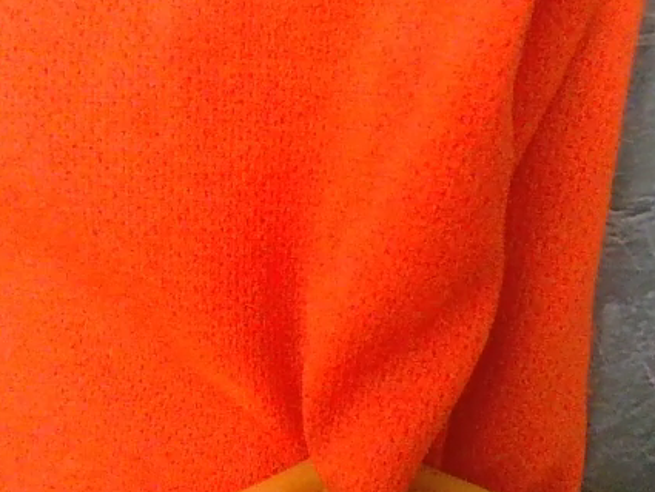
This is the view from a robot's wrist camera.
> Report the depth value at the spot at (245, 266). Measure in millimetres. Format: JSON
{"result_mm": 100}
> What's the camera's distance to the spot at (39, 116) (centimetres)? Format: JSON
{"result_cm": 11.3}
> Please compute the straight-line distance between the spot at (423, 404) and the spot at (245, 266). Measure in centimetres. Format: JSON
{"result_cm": 4.0}
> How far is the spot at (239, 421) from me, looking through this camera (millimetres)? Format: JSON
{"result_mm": 103}
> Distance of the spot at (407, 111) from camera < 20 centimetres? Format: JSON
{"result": true}
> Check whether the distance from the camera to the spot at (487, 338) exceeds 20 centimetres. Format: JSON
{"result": false}
